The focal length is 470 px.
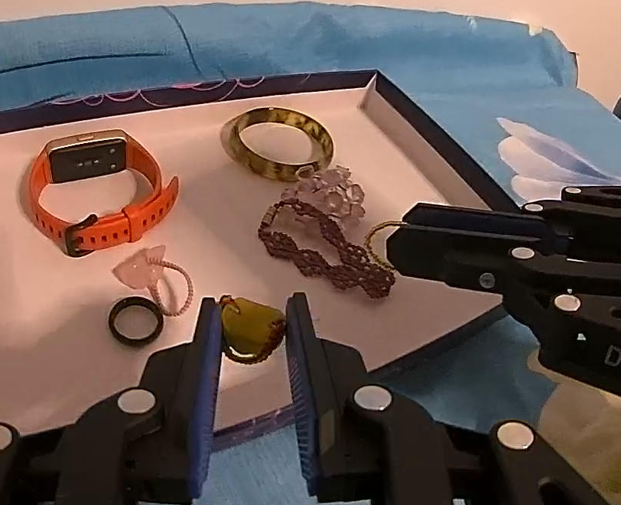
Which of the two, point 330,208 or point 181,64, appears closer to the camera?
point 330,208

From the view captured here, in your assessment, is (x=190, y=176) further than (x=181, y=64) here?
No

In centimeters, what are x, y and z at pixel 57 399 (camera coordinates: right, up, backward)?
(-9.1, -5.8, -15.1)

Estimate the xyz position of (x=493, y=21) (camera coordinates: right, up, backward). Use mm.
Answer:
(216, 251, -458)

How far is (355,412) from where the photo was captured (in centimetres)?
8.2

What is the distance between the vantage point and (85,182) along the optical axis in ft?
0.723

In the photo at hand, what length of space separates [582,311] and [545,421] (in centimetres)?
12.5

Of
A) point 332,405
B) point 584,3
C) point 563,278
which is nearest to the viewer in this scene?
point 332,405

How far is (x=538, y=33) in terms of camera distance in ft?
1.661

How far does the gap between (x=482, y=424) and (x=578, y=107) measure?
16.78 inches

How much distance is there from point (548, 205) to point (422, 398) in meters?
0.094

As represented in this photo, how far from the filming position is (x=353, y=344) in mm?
203

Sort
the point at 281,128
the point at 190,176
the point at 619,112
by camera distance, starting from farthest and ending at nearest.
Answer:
the point at 619,112 > the point at 281,128 > the point at 190,176

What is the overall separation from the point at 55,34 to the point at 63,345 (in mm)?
211

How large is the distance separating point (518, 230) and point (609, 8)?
0.699 metres

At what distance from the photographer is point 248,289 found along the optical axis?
0.682 ft

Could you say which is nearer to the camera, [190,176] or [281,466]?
[281,466]

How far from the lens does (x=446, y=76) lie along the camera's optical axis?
16.52 inches

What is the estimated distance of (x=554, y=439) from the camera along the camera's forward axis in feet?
0.625

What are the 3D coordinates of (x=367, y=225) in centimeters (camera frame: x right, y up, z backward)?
(3.1, 1.4, -25.3)

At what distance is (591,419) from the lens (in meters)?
0.200

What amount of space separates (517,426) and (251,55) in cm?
31.7

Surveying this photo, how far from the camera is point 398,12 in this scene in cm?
39.0
